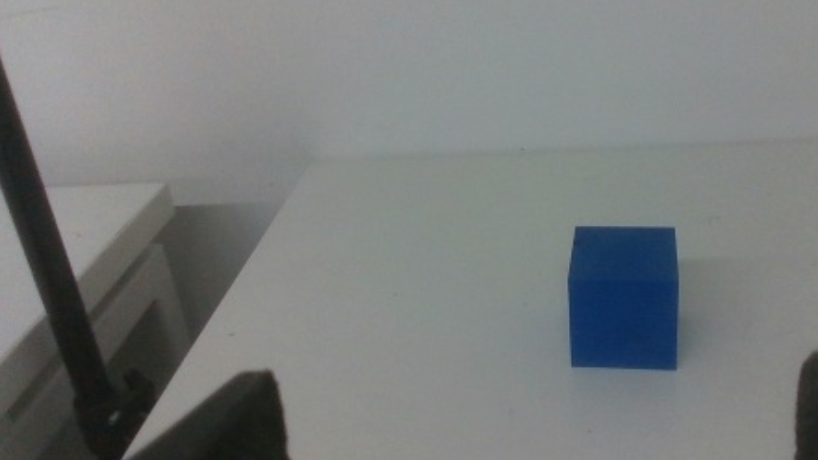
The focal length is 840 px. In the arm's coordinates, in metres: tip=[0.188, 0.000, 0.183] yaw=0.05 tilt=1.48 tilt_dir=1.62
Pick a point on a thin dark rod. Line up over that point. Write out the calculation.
Thin dark rod: at (30, 191)
Spot straight below the gripper: below the picture
Error right in the picture ~ -0.248 m
Error up in the picture ~ 0.284 m
Picture right, in the arm's axes = (cos(yaw), sin(yaw)) = (cos(0.05), sin(0.05)) = (0.999, 0.050)
Picture up, in the arm's axes = (-sin(yaw), cos(yaw)) = (-0.050, 0.999)
Move = error right * picture right + error up * picture up = -0.248 * (0.999, 0.050) + 0.284 * (-0.050, 0.999) = (-0.262, 0.271) m
Target = tip + move = (0.188, 0.000) + (-0.262, 0.271) = (-0.074, 0.271) m
Length of the move = sqrt((-0.262)**2 + 0.271**2) = 0.377 m
Lined up before the move (within 0.02 m)? 0.377 >= 0.02, so no
